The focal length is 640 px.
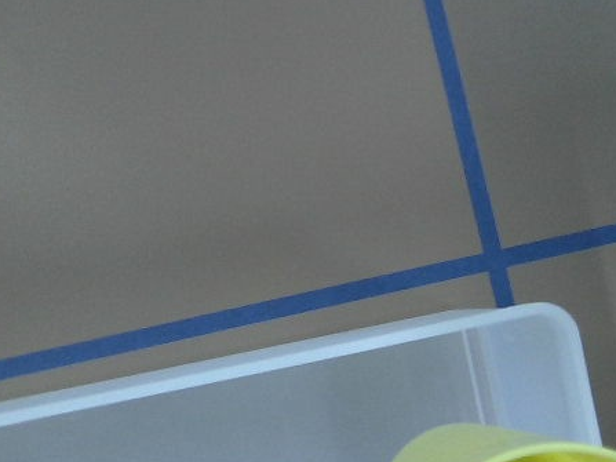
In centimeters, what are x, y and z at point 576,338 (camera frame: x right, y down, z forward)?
(9.9, 4.0, 23.3)

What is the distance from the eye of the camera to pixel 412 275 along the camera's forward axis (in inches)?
13.09

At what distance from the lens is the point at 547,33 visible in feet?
1.12

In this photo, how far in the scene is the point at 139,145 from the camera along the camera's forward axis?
13.09 inches

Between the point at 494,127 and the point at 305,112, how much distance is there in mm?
100

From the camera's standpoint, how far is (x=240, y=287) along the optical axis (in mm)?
330

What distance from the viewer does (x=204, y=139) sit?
0.33 m

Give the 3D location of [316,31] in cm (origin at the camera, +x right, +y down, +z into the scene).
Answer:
(0.4, -10.5, 33.7)

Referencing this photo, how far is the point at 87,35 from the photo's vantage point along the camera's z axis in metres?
0.33

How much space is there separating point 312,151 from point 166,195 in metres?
0.08

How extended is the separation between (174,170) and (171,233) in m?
0.03

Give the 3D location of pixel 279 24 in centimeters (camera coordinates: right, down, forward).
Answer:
(-1.5, -10.8, 33.7)

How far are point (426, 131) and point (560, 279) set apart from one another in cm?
10.6

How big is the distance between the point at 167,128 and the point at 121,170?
31 millimetres

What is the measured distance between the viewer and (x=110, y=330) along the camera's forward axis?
0.33m

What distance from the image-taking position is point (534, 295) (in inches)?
13.14

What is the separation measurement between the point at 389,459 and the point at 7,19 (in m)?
0.30

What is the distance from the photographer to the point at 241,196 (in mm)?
332
